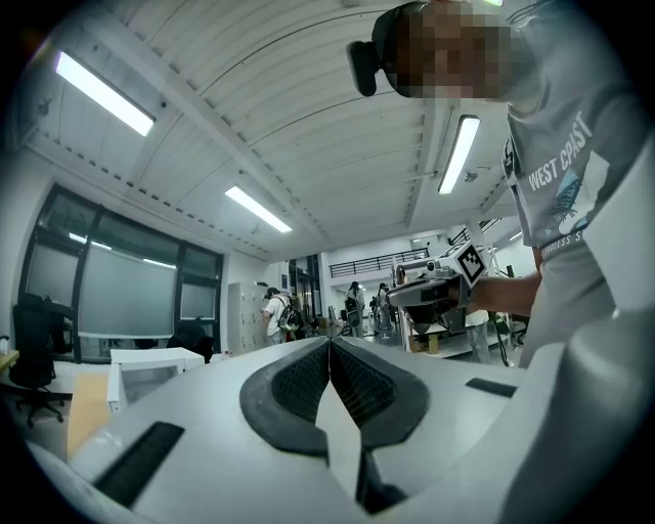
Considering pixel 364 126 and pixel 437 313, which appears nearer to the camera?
pixel 437 313

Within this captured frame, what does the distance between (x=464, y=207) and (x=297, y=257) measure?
4.446 m

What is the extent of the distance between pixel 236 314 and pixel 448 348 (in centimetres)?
419.8

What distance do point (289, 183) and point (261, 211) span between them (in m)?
0.568

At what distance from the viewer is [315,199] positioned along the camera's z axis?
2.497m

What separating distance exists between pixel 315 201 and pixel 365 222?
138.1 centimetres

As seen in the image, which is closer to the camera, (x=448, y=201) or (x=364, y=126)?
(x=364, y=126)

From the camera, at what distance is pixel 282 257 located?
438.3cm

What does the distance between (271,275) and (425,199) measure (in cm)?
451.5

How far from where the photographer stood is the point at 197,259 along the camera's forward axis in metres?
2.859

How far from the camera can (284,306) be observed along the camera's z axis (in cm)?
271.8

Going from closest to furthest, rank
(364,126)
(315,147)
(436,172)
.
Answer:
(364,126) < (315,147) < (436,172)

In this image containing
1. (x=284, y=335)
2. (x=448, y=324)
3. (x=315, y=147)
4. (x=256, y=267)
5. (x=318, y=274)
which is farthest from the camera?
(x=318, y=274)

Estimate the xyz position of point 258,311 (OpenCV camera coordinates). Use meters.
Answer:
(-1.581, 1.124, 3.228)

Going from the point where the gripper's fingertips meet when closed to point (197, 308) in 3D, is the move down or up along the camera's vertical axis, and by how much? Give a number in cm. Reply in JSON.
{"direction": "down", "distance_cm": 92.8}

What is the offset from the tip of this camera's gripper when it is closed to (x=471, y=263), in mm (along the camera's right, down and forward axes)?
(246, -50, 110)

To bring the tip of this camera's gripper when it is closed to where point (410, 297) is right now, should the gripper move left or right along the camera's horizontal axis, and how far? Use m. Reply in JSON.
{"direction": "right", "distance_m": 0.139}

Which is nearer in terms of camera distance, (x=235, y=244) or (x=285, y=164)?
(x=285, y=164)

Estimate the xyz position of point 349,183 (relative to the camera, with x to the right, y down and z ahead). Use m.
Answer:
(0.316, -1.197, 2.218)

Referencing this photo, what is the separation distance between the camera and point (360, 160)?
5.896ft

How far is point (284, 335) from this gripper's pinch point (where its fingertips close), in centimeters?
293.4

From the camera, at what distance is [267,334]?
2.538m

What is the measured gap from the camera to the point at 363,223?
11.365ft

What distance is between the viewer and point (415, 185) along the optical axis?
7.447 feet

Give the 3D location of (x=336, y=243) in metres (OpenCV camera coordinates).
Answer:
(0.187, -0.475, 3.905)

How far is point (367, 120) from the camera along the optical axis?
1.268 metres

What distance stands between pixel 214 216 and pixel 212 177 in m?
1.059
